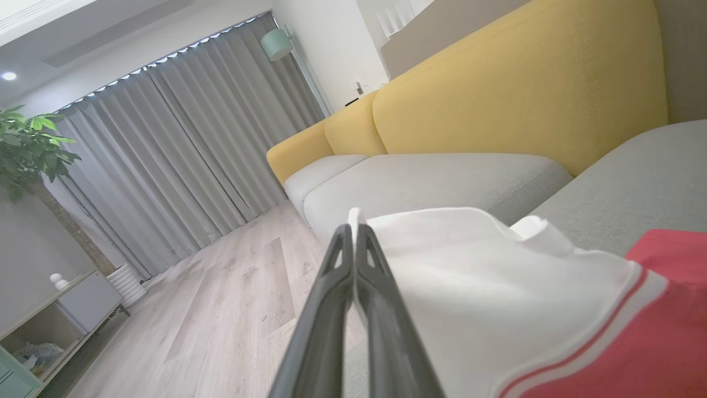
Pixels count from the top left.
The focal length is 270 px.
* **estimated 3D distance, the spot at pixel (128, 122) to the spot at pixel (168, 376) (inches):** 108.2
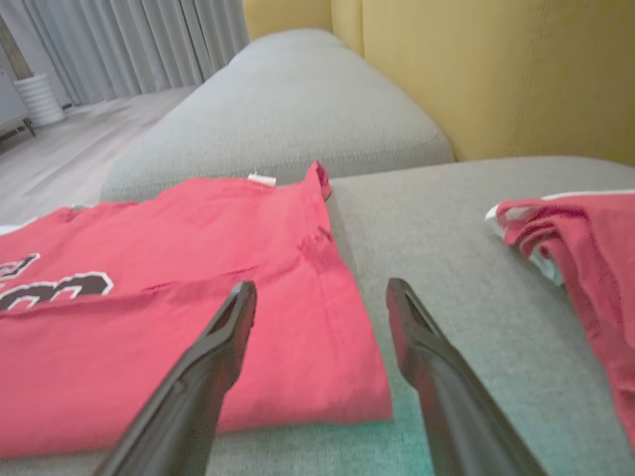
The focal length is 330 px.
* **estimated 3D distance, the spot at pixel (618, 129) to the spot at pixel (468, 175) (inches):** 9.9
